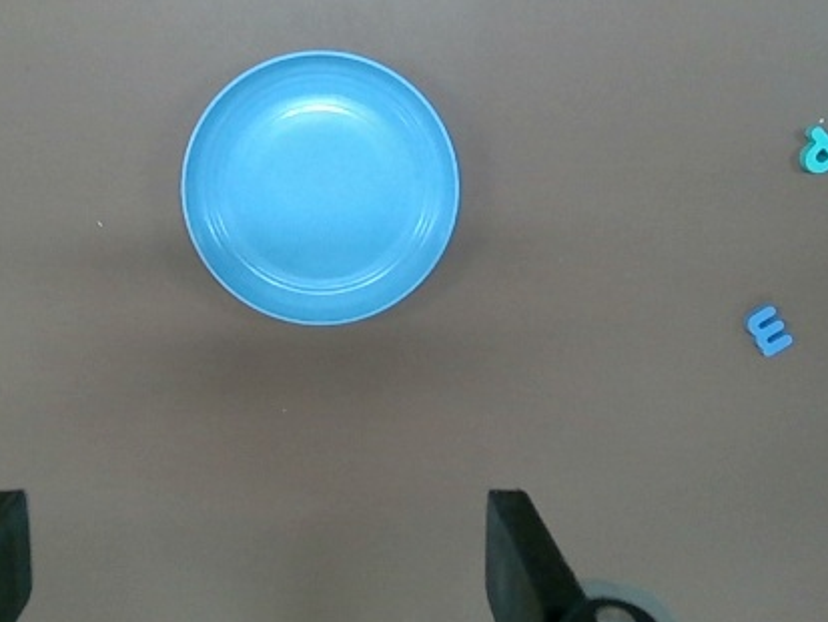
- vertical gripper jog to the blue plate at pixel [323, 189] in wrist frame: 44 mm up
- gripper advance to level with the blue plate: 411 mm
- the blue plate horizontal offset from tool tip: 20 mm right
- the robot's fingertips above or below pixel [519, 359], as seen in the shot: below
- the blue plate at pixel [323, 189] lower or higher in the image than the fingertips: higher
